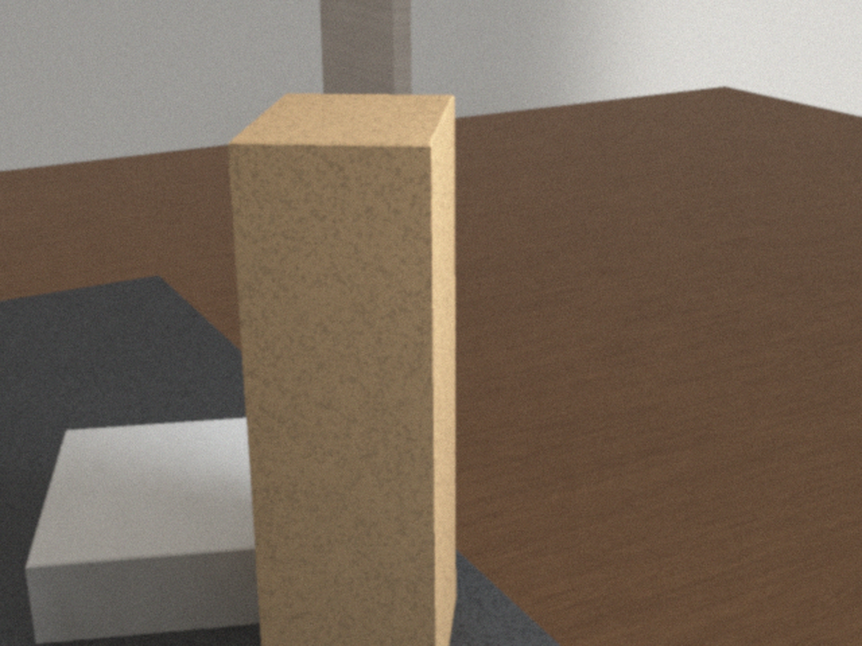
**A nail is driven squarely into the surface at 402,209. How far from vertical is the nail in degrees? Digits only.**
90

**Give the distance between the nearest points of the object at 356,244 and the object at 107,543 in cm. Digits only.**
1

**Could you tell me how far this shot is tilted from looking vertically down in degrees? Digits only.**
69

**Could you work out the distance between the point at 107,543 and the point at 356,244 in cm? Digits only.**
19

